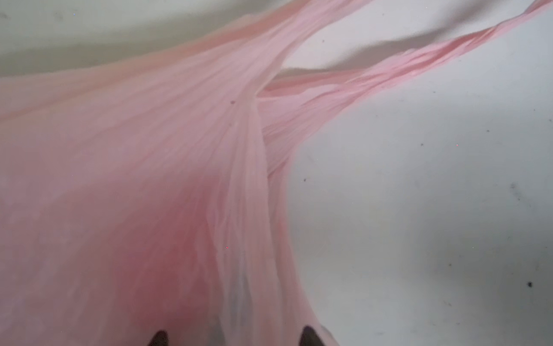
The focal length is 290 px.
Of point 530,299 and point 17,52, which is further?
point 530,299

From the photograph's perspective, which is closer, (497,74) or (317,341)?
(317,341)

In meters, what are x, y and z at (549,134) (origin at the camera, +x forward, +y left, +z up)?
(0.159, -0.125, 0.016)

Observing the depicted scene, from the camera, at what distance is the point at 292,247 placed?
11.1 cm

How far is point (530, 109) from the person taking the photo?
15.6 centimetres

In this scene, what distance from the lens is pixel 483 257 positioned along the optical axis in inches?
5.52

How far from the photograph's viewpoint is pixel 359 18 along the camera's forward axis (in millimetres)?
128

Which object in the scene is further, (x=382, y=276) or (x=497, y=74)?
(x=497, y=74)

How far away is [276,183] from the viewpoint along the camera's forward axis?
10.9cm

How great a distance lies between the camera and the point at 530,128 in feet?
0.510

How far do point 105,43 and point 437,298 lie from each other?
159 millimetres

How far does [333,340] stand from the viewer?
11.4cm

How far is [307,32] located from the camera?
0.389 feet

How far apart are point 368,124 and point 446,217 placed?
0.050 meters

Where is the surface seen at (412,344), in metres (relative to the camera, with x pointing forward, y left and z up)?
(0.125, -0.053, -0.065)

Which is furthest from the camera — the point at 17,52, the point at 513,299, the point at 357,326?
the point at 513,299

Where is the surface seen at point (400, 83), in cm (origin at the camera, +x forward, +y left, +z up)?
(13.3, -5.0, 3.5)

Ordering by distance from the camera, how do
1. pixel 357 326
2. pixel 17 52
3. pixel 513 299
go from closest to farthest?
1. pixel 17 52
2. pixel 357 326
3. pixel 513 299

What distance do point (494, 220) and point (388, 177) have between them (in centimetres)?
5.5

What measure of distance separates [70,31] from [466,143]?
0.164 metres

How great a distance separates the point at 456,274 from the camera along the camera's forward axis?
0.442ft

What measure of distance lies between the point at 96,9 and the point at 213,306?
10.7cm

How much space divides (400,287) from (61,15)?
159mm
